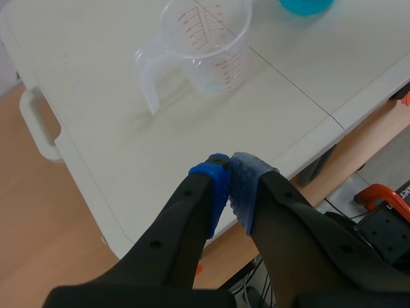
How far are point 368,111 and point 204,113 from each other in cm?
17.7

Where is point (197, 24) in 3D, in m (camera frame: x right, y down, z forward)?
(-0.008, -0.143, 0.297)

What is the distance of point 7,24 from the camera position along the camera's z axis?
45.7 cm

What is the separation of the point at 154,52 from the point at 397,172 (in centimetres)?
119.8

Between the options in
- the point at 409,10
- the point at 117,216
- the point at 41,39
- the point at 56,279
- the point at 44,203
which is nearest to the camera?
the point at 117,216

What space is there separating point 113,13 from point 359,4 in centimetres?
34.6

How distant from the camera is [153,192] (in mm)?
294

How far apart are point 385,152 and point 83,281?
1210 mm

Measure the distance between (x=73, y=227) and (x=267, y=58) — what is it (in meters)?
0.477

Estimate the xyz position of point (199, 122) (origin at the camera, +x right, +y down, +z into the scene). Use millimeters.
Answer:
(-6, -37, 316)

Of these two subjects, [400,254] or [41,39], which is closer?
[400,254]

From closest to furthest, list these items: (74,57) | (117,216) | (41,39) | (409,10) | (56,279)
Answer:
1. (117,216)
2. (409,10)
3. (74,57)
4. (41,39)
5. (56,279)

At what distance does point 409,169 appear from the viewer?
42.95 inches

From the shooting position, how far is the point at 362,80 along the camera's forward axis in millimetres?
295

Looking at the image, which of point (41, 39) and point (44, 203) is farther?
point (44, 203)

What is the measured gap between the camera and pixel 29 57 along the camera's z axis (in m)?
0.415

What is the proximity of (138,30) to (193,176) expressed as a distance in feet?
1.165

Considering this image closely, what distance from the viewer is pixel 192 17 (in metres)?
0.292

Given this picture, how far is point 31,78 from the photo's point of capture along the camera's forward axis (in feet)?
1.301

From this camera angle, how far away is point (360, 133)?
495 millimetres

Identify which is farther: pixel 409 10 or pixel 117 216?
pixel 409 10

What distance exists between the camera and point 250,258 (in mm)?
456

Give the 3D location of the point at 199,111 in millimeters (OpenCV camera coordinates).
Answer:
(-7, -50, 321)
